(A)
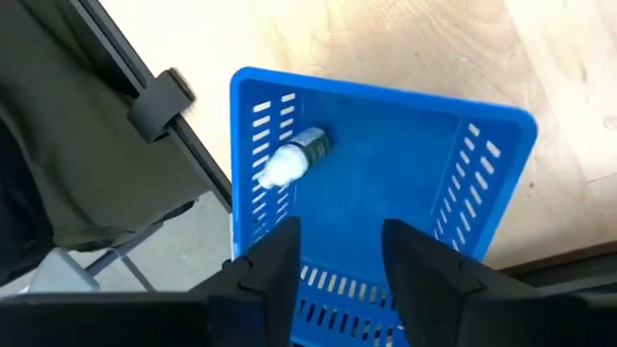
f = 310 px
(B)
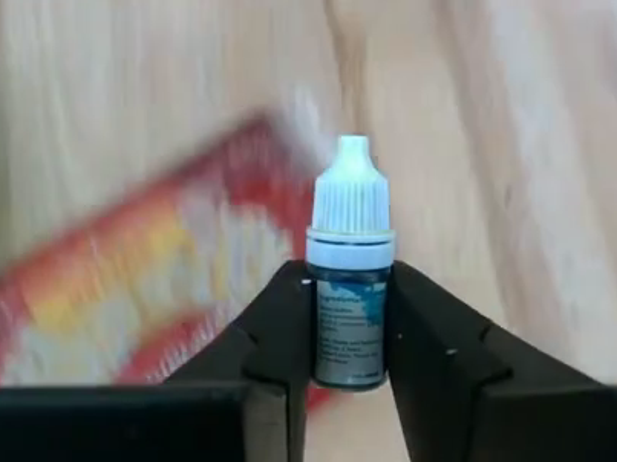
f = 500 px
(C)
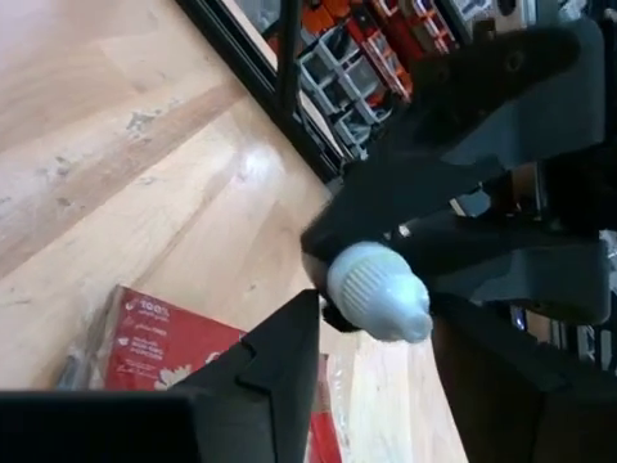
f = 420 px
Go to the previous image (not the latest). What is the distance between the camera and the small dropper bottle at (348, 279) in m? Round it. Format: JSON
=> {"result_m": 0.09}
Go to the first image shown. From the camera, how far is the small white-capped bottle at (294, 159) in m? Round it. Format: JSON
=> {"result_m": 0.16}
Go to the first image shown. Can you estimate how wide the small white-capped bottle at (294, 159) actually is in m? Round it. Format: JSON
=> {"result_m": 0.02}
